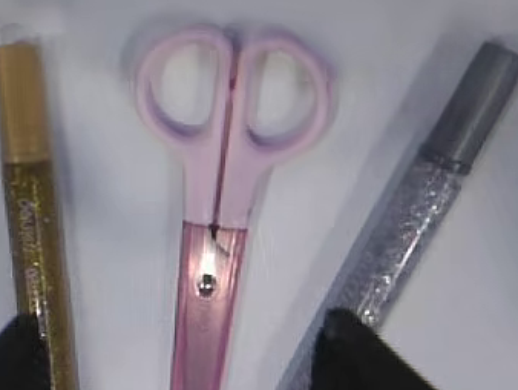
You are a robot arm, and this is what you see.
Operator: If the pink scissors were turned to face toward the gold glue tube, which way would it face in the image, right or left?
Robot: left
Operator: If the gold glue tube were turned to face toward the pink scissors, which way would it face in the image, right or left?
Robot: right
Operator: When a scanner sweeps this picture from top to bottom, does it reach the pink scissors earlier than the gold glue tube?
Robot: yes
